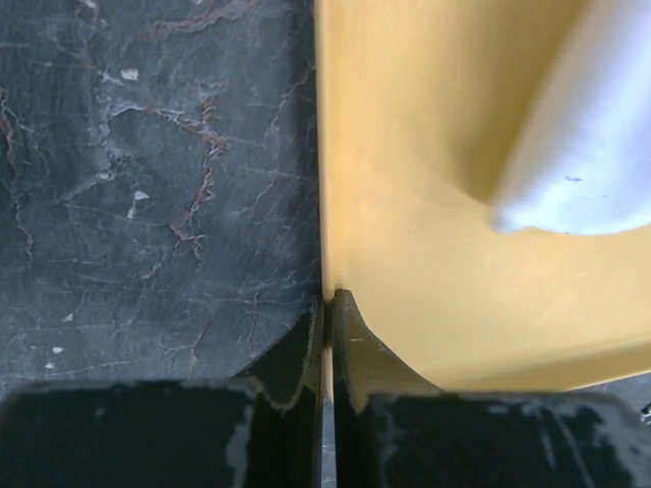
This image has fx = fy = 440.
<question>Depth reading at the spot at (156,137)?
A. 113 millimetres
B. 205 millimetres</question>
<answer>A.</answer>
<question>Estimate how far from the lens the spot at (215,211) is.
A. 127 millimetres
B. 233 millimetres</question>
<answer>A.</answer>
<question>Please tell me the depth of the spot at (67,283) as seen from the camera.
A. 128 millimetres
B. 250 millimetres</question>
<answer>A.</answer>
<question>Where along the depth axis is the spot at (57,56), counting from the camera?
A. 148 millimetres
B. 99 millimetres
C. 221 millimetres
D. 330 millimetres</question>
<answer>B.</answer>
